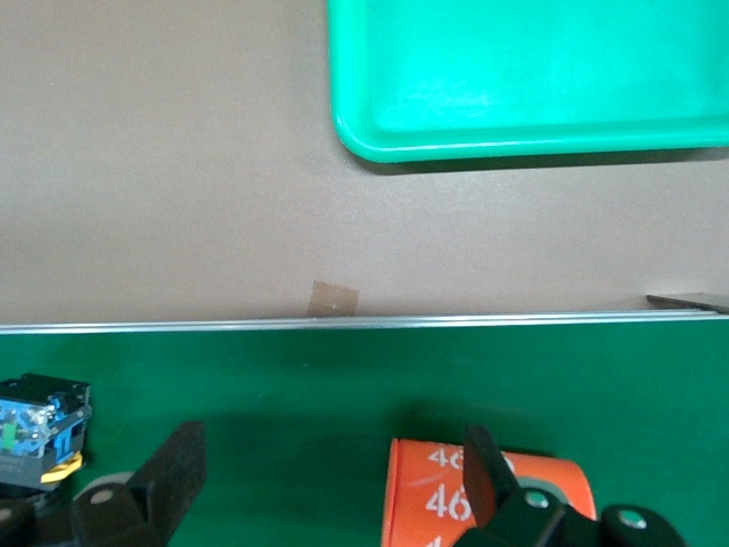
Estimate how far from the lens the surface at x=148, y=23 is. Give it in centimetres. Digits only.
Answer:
27.1
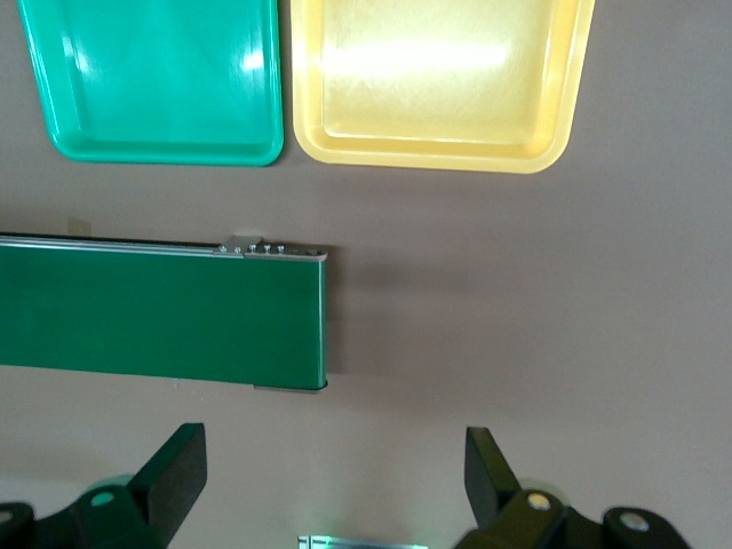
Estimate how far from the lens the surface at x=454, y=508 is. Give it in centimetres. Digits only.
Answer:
62.2
